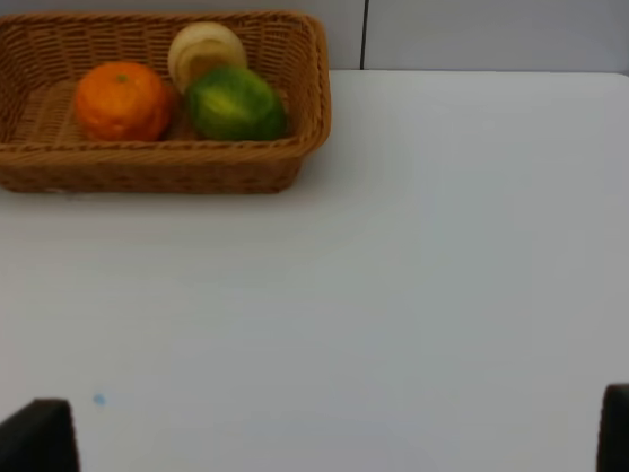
Could you estimate how far point (400,349) is from the camera? about 44.4 centimeters
Distance of point (411,81) from the lens? about 65.3 centimeters
Camera-to-point (416,381) range? about 42.9 centimeters
What's the depth to point (77,14)? about 58.8 centimeters
So how far away from us is point (285,174) in this picture? about 52.0 centimeters
Camera distance of point (76,379)? about 42.7 centimeters
Please give distance of point (76,379) from point (285,174). about 20.9 centimeters
